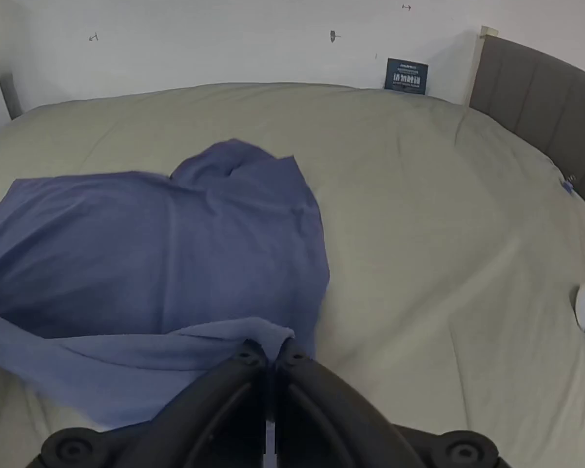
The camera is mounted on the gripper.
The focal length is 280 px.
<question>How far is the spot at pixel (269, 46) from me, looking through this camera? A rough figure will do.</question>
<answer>86 centimeters</answer>
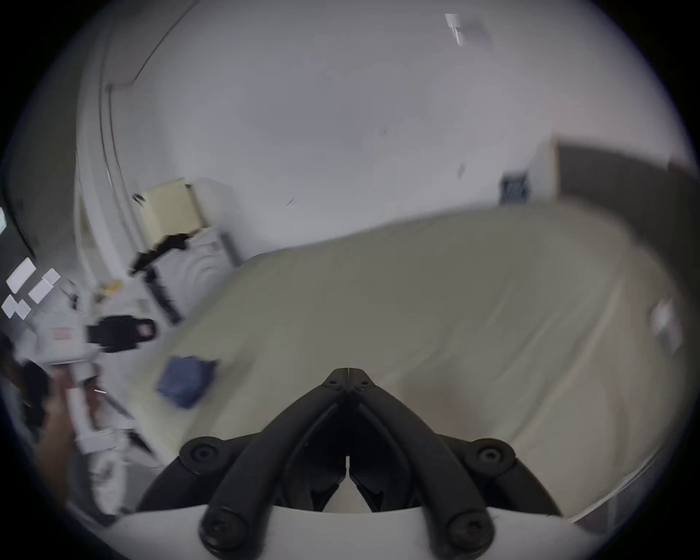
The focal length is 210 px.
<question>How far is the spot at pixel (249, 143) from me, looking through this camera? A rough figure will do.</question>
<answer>101 centimeters</answer>
